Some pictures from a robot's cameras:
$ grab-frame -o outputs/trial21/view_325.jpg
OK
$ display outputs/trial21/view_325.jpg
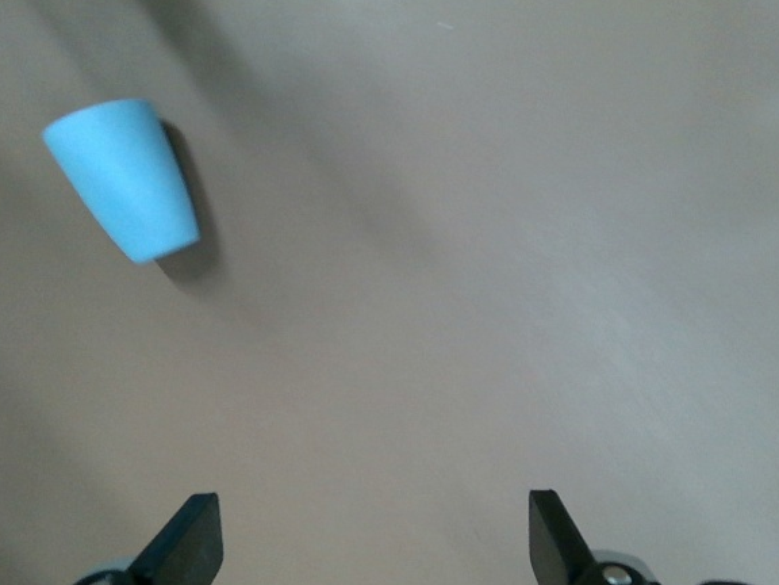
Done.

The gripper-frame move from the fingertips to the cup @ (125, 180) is 19.7 cm left, 12.7 cm up and 23.7 cm forward.
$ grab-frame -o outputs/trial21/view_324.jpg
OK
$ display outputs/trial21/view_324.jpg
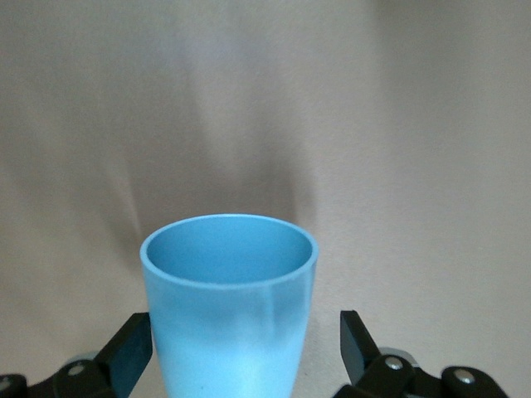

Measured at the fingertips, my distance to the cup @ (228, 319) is 4.9 cm.
